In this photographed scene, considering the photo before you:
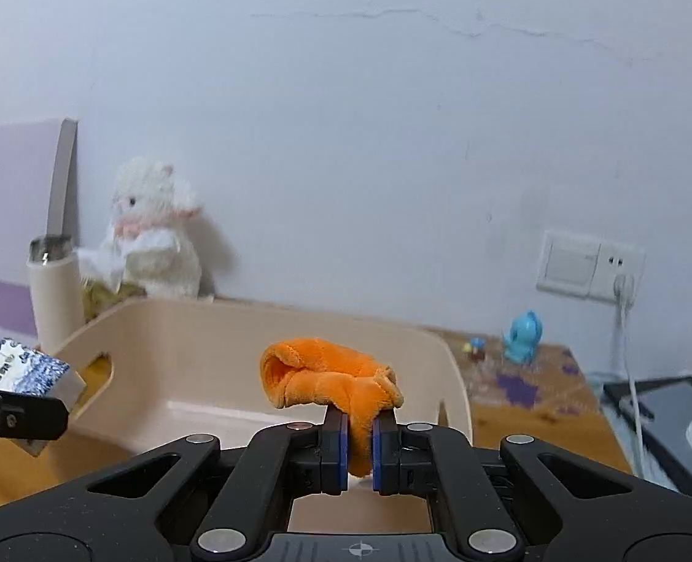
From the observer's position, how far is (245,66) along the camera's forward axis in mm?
605

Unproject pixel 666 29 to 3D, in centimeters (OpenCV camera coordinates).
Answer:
(46.9, -38.3, 47.9)

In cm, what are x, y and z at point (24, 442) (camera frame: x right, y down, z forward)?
(-12.6, 6.1, 13.8)

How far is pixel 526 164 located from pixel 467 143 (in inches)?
3.48

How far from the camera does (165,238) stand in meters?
0.593

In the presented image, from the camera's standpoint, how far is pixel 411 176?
62.3 centimetres

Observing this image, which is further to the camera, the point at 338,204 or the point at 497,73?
the point at 338,204

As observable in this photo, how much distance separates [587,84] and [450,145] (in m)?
0.222

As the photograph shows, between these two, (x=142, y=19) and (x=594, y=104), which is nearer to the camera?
(x=594, y=104)

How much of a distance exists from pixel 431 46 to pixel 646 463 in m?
0.627

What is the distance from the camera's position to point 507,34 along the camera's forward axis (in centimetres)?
53.6

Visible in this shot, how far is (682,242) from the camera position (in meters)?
0.577

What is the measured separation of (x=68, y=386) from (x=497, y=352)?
1.853 feet

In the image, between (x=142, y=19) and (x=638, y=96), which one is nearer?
(x=638, y=96)

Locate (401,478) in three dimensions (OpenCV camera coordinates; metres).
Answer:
(0.012, 0.043, 0.092)

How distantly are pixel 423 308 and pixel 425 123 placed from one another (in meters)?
0.273

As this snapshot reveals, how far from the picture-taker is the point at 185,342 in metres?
0.417

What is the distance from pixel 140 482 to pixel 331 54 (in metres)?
0.619

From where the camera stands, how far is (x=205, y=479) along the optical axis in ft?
0.263

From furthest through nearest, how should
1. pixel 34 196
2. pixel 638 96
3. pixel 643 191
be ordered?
pixel 34 196 > pixel 643 191 > pixel 638 96

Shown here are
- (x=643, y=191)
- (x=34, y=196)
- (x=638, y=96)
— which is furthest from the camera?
(x=34, y=196)

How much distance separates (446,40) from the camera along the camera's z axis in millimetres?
554

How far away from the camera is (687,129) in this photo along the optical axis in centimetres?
52.3
